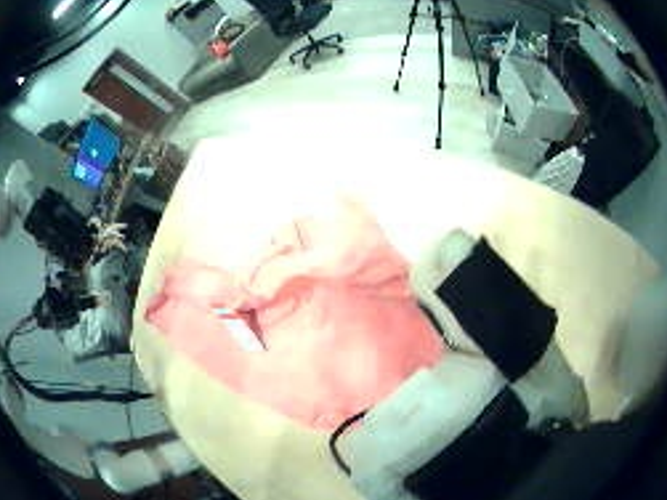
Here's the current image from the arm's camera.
The camera sees the spot at (445, 222) at a depth of 21.9 cm.
The camera sees the spot at (314, 373) at a depth of 21.6 cm.
The camera sees the spot at (376, 86) at a depth of 123.4 cm.
The camera sees the spot at (171, 357) at a depth of 34.6 cm.
